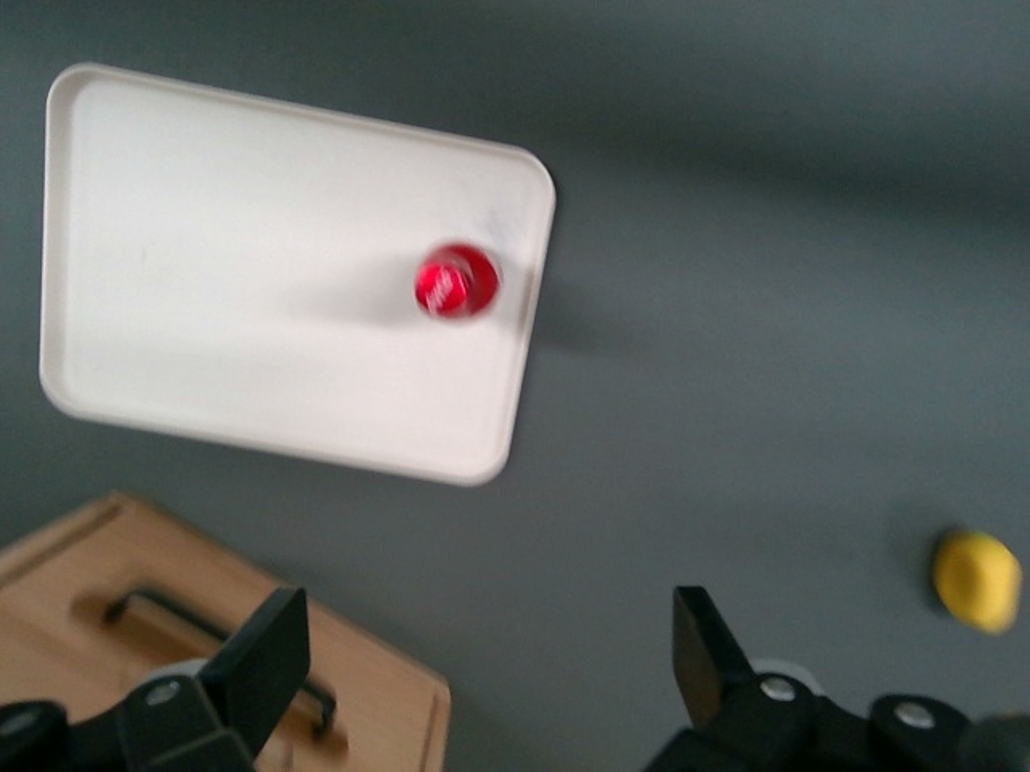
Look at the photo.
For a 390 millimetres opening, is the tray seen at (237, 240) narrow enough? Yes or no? Yes.
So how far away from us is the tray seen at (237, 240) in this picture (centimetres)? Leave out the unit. 47.9
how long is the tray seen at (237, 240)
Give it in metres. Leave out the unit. 0.383
